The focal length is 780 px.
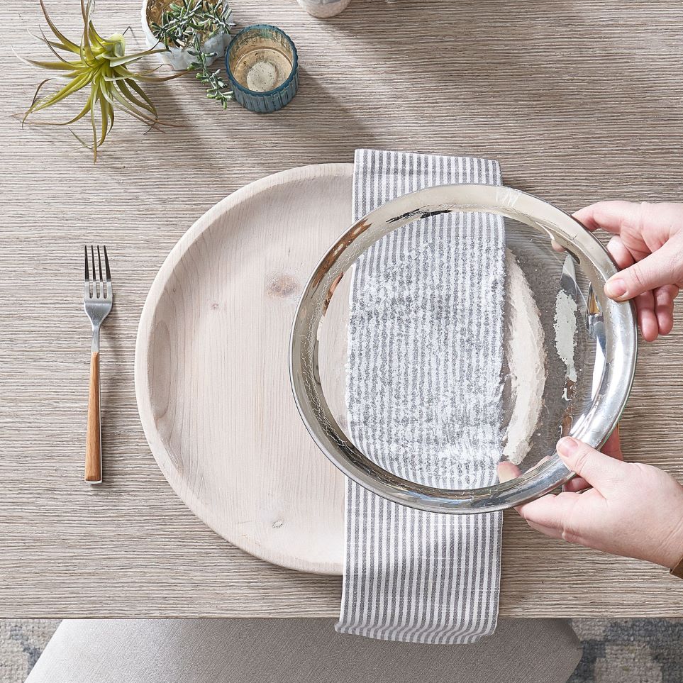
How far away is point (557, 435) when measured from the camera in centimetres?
71

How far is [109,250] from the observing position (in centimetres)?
80

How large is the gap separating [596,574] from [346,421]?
0.28m

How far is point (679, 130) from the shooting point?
0.80 metres

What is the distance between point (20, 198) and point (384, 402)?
43cm

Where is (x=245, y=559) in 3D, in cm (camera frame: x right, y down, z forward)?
(-9, 21, 76)

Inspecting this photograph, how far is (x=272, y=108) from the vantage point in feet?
2.62

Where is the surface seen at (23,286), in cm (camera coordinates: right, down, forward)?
(-32, -6, 80)

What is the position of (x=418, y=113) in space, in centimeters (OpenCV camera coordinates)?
(8, -24, 81)

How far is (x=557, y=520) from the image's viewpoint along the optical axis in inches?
26.6

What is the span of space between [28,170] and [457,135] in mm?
450

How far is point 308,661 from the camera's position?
995 mm

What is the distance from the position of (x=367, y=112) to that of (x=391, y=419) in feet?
1.08

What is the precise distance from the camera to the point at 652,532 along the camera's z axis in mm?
657

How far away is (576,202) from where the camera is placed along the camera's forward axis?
79cm

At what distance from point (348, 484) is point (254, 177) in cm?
33

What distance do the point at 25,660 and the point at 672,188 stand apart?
54.1 inches

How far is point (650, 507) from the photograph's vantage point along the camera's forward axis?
25.9 inches
